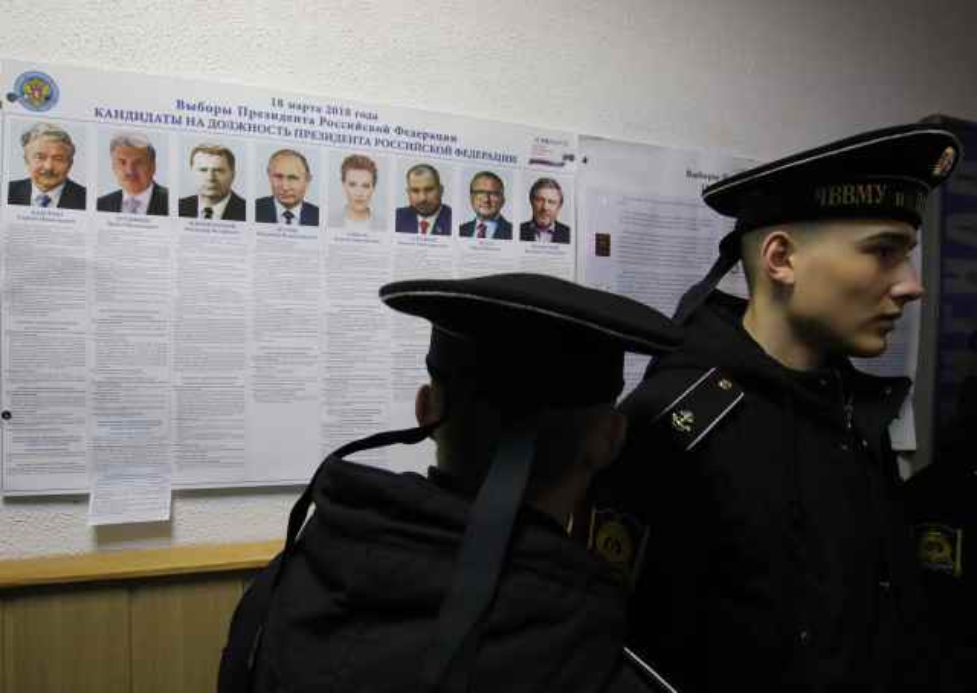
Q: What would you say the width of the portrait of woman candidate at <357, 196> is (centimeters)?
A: 10.4
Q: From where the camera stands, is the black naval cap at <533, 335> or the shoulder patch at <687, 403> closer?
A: black naval cap
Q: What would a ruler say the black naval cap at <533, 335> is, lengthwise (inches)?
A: 9.7
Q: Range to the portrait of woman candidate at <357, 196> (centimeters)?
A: 104.6
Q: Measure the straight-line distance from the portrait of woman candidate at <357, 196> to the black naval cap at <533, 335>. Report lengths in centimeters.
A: 51.9
